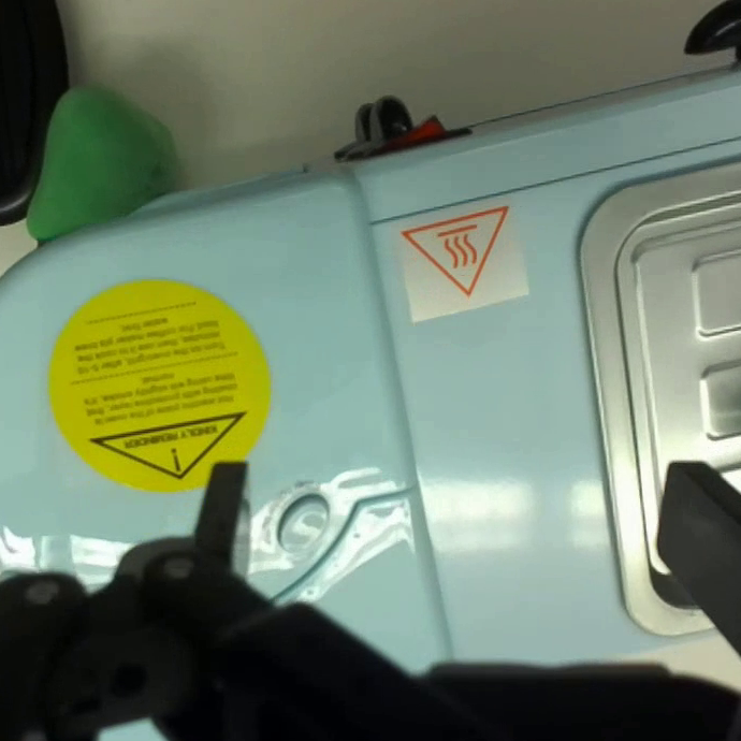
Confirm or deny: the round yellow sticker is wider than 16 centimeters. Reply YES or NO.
NO
